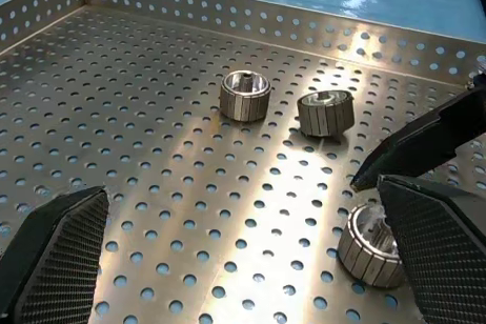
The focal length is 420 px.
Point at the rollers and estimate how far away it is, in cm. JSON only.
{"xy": [245, 95], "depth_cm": 27.4}
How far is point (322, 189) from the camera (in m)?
0.246
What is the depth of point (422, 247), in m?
0.087
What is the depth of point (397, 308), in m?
0.189
